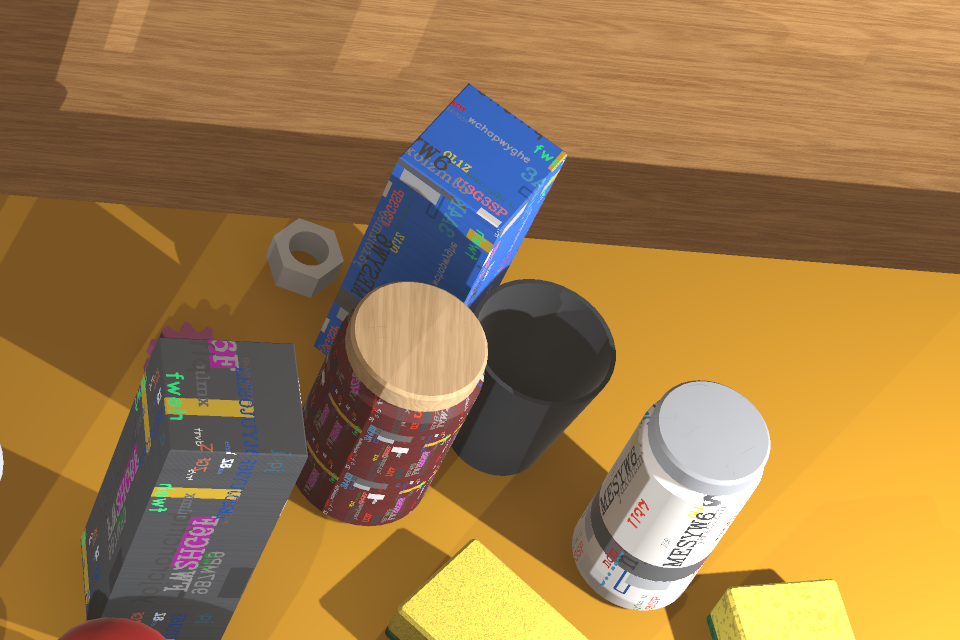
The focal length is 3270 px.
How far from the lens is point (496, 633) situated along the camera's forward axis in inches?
71.96

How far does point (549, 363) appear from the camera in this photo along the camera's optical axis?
1.926 m

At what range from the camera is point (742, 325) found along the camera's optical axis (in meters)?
2.042

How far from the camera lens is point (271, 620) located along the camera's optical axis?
5.989ft

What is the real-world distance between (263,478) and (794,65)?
67.2 centimetres

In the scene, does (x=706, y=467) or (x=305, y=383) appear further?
(x=305, y=383)

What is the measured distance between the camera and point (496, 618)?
1.833 meters

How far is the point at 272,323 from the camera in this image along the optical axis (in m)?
1.939

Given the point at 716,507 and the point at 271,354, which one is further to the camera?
the point at 716,507

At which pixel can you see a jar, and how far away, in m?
[390, 402], 1.775 m

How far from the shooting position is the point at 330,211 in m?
2.274

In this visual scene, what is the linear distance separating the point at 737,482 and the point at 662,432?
49 millimetres

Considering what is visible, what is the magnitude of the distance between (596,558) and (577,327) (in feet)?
0.443

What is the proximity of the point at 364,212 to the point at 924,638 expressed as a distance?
54.6 cm

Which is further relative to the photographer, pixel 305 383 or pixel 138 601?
pixel 305 383

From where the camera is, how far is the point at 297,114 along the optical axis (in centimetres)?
217.6

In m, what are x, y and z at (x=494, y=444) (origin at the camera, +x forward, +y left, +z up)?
(1.891, -0.008, -0.072)

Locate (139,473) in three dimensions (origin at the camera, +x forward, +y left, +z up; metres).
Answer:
(1.682, 0.175, -0.079)
